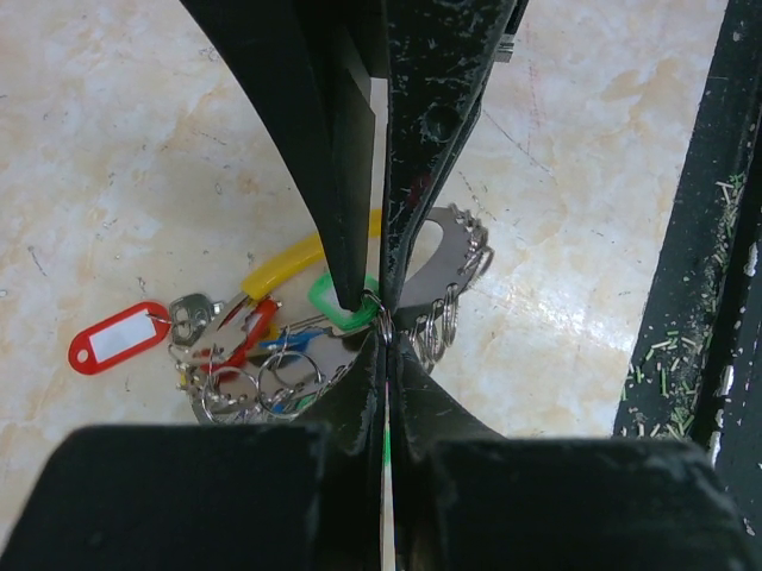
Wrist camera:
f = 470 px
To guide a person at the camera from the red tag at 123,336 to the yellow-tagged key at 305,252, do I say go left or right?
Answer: Right.
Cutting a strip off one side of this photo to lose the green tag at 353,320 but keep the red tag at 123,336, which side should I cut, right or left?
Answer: Right.
